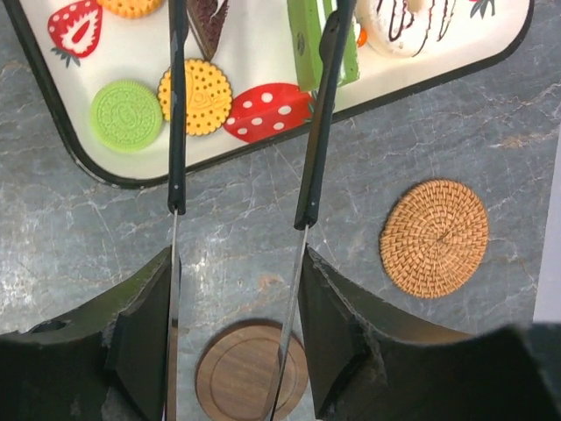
1. With zero at the image's left edge, would a horizontal ruler reading at the green macaron exceed one at the white donut?
no
2. Scanning the photo from top to bottom, which of the green macaron or the white donut would you reach first?
the white donut
3. Should the operator aim the camera further right or left to push the white donut out of the frame sooner?
left
4. Hit the green macaron sideways toward the nearest side edge of the frame. Which way is that, left or right?
left
